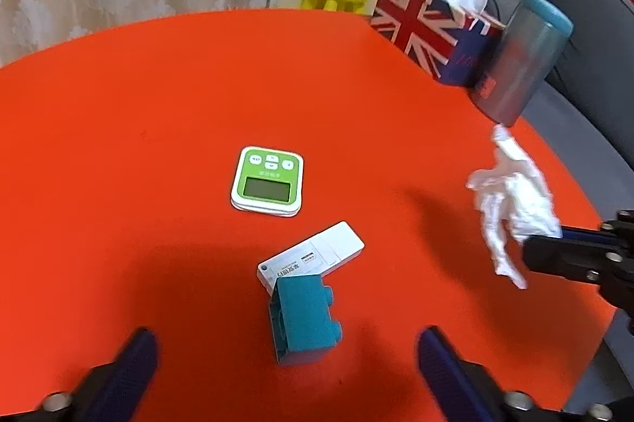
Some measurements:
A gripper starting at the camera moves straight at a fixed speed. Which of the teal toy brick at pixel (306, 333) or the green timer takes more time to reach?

The green timer

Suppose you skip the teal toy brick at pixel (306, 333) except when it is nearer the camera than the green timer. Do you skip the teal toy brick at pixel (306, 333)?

No

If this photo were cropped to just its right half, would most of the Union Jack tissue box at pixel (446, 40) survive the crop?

Yes

